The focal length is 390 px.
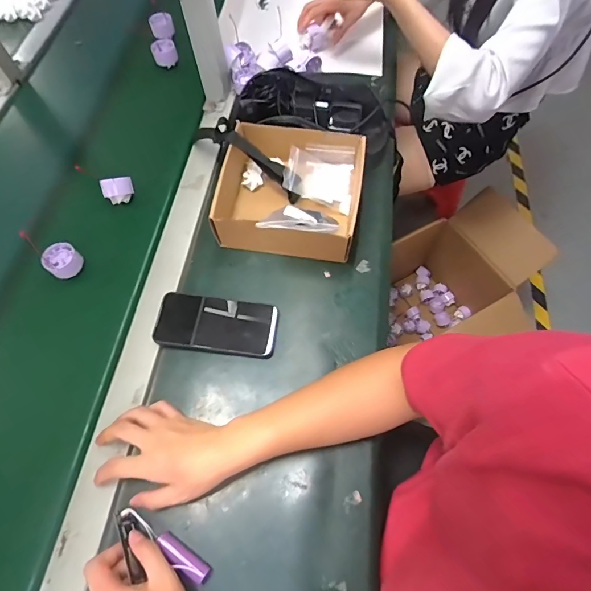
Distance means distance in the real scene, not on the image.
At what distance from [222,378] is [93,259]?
0.286 m

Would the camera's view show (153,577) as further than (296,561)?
No

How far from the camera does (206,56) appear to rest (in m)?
0.677

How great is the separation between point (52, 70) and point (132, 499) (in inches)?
34.01

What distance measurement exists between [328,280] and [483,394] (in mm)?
330

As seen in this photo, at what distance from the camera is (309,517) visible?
0.447 metres

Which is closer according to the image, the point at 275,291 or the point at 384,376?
the point at 384,376

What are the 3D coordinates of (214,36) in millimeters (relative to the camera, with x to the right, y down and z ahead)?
(-137, -441, 664)

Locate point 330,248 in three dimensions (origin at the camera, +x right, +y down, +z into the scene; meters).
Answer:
(0.053, -0.071, 0.591)

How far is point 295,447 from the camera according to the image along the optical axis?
0.438 meters

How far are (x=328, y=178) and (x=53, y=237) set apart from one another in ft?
1.473

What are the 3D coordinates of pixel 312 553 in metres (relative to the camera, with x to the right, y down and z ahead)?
(0.019, 0.286, 0.432)

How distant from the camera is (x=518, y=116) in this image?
2.842ft

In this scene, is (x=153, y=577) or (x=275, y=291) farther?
(x=275, y=291)

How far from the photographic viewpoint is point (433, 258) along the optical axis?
4.230 feet

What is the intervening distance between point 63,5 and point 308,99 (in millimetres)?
679

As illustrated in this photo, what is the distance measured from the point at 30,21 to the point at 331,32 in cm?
66.9

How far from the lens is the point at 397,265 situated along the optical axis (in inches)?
55.83

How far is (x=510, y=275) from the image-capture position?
1.037 meters

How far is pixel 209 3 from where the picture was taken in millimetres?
617

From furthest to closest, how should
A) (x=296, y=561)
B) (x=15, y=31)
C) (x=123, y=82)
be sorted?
(x=15, y=31), (x=123, y=82), (x=296, y=561)

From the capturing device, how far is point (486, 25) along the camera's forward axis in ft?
2.343

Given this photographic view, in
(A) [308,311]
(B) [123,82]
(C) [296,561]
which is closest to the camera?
(C) [296,561]
